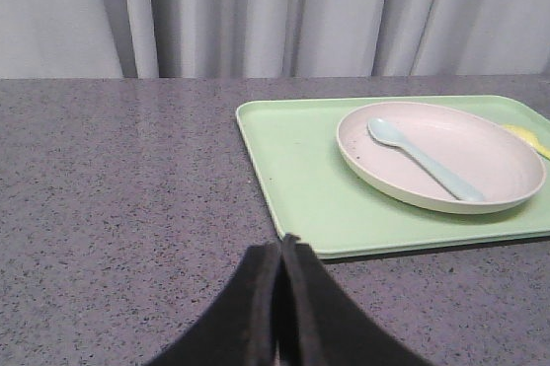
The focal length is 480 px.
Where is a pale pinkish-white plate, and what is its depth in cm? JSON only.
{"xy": [473, 146], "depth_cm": 52.2}
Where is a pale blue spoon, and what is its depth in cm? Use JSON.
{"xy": [383, 131], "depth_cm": 52.4}
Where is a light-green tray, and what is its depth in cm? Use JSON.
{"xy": [318, 199], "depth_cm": 43.2}
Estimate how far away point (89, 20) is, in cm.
58.3
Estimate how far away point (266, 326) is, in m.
0.082
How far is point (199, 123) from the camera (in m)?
0.540
